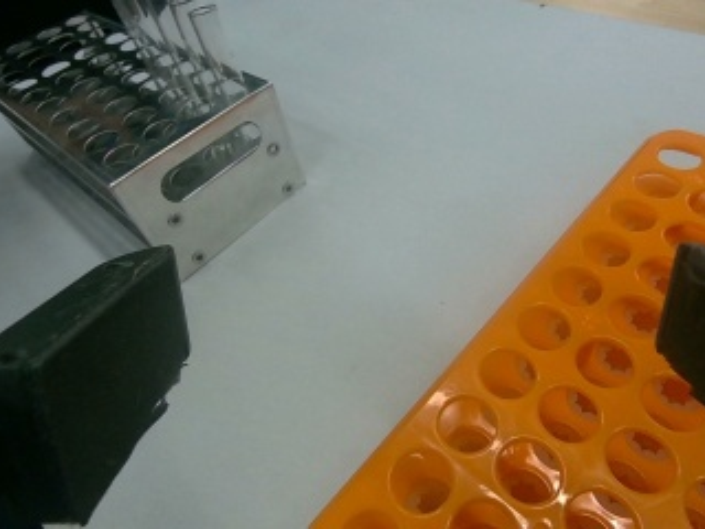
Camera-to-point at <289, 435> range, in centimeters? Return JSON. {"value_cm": 21.1}
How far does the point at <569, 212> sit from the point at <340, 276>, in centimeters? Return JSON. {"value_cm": 13.1}
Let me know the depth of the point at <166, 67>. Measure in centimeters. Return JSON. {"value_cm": 30.3}
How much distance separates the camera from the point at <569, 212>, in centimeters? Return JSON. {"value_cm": 25.7}
